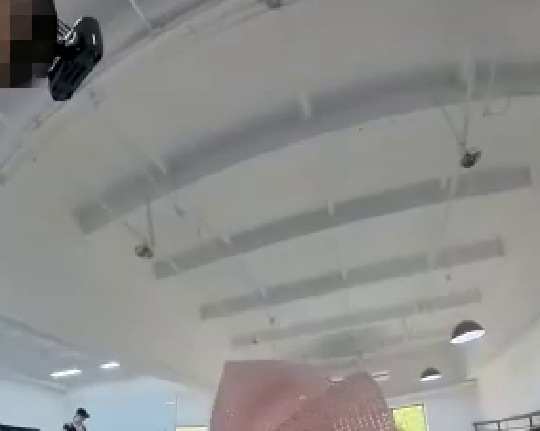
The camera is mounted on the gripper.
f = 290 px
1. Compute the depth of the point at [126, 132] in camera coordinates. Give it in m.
2.86 m
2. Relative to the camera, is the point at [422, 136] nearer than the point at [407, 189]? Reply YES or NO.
YES
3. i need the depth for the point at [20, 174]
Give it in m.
2.76 m
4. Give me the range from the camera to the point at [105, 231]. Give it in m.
3.63 m
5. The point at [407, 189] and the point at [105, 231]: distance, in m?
4.19 m
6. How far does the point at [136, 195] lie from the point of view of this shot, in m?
3.35 m
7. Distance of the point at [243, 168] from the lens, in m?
3.21 m
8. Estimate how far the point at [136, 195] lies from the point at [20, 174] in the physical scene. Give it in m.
1.42 m
